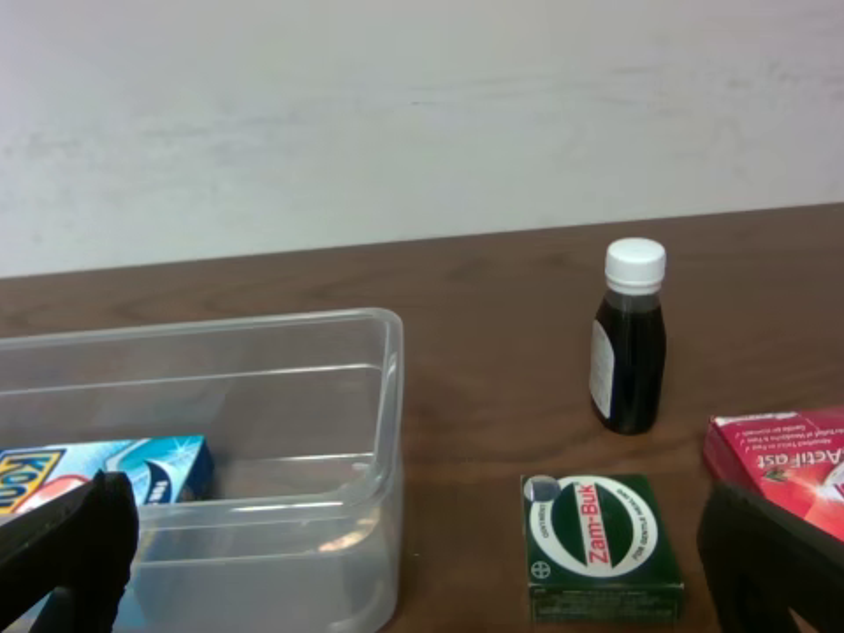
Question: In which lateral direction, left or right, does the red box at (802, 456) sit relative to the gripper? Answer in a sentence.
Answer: Aligning the TCP with the red box at (802, 456) requires a shift to the right.

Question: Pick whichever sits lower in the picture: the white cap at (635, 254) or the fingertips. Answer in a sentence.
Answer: The fingertips are lower in the picture.

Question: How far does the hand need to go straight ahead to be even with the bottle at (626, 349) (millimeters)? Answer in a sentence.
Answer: Ignoring sideways offset, the bottle at (626, 349) is ahead of the fingertips along the gripper's pointing direction by 203 millimeters.

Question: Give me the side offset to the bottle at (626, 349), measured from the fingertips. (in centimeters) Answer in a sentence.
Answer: I need to move sideways to line up with the bottle at (626, 349), and the move is 11.3 centimeters to the right.

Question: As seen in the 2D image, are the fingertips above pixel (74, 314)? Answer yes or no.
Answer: No.

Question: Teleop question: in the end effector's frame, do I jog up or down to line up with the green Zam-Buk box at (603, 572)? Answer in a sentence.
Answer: In the gripper's frame, the vertical direction toward the green Zam-Buk box at (603, 572) is down.

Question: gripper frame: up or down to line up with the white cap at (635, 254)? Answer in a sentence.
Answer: In the gripper's frame, pointing straight at the white cap at (635, 254) requires the gripper to move down.

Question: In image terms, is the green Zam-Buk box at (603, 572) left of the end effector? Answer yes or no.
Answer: No

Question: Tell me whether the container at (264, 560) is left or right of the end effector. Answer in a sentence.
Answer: Relative to the end effector, the container at (264, 560) falls on the left.

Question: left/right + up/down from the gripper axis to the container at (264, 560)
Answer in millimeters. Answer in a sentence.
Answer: The sideways and vertical offset from the gripper's axis to the container at (264, 560) is 55 millimeters to the left and 94 millimeters down.

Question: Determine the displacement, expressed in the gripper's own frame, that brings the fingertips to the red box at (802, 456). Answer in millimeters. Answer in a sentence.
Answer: The hand-frame displacement from the fingertips to the red box at (802, 456) is 181 millimeters to the right, 101 millimeters down and 145 millimeters forward.

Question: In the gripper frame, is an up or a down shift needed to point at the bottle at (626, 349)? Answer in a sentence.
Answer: To aim directly at the bottle at (626, 349), the end effector must shift, in its own frame, down.

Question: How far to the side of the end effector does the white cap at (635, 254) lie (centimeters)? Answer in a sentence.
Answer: I need to move sideways to line up with the white cap at (635, 254), and the move is 11.0 centimeters to the right.

